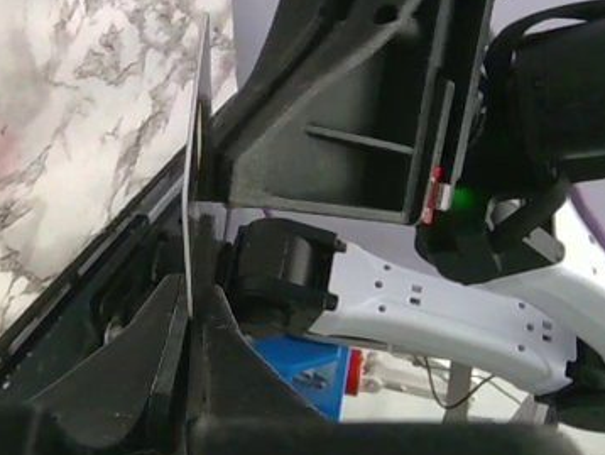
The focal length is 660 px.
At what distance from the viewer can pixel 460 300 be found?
512mm

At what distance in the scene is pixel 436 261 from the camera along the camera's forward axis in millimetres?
350

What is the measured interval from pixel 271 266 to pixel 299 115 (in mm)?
313

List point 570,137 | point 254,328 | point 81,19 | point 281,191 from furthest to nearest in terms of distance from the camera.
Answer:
1. point 254,328
2. point 81,19
3. point 570,137
4. point 281,191

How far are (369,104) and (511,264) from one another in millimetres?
173

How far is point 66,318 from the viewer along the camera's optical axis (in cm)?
42.8

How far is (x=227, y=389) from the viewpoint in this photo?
0.083 meters

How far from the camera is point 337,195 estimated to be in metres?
0.209

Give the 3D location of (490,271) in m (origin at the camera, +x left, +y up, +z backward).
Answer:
(-0.094, -0.022, -0.351)

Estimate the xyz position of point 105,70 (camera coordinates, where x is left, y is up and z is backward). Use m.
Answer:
(0.136, 0.109, -0.442)

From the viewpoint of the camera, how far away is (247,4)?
28.10 inches

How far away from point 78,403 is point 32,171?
327 millimetres

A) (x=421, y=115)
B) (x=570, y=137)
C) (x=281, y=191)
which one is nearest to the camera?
(x=281, y=191)

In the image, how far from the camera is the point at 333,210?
19.8cm

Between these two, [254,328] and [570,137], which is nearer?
[570,137]

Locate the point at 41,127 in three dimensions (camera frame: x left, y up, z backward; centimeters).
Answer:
(15.4, 5.9, -37.4)

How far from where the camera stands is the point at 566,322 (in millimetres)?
437

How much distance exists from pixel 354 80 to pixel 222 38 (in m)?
0.512

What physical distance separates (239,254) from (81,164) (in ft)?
0.470

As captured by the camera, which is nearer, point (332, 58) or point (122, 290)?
point (332, 58)

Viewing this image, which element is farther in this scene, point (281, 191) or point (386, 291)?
point (386, 291)

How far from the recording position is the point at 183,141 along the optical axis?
1.974ft

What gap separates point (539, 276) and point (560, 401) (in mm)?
175
